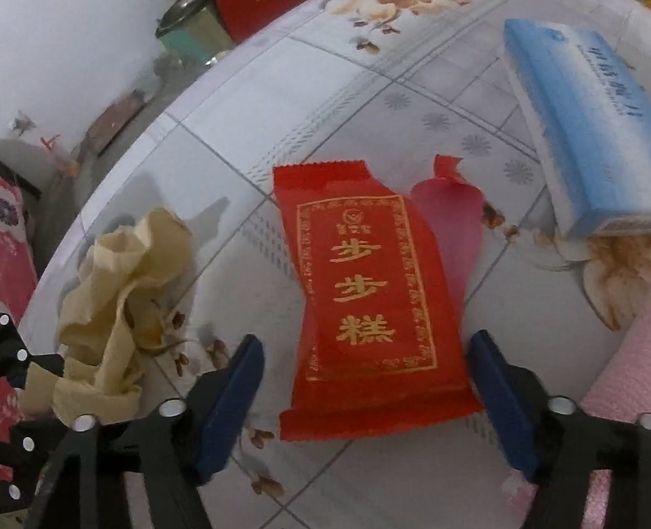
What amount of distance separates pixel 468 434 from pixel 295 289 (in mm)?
77

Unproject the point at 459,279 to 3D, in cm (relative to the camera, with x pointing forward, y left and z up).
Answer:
(10.6, -4.4, -0.5)

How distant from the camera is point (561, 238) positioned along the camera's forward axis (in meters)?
0.104

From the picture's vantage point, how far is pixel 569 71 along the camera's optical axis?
9.5 centimetres

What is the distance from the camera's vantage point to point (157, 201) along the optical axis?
151 millimetres

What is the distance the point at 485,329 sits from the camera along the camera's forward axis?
0.095 meters

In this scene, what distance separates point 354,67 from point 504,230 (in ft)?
0.373

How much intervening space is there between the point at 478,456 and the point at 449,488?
0.046 feet

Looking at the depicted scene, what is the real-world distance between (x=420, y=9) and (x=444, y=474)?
0.821 ft

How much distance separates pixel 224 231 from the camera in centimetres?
13.6

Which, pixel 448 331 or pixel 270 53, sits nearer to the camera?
pixel 448 331

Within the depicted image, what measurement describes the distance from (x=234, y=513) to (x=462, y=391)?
0.092 m

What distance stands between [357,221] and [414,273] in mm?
26

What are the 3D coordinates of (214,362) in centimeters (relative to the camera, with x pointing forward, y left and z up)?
(11.8, 4.2, -3.6)

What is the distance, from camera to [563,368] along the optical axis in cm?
8.9

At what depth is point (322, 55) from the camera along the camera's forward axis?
164mm

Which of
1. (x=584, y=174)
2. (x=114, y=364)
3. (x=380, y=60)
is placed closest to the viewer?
(x=584, y=174)

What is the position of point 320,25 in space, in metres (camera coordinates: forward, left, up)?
(0.178, 0.007, 0.152)

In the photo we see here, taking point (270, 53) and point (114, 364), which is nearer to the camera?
point (114, 364)

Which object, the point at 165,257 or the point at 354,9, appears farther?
the point at 354,9

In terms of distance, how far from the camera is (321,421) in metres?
0.094

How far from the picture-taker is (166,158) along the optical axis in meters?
0.160

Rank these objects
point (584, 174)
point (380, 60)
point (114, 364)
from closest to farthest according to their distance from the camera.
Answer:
point (584, 174)
point (114, 364)
point (380, 60)
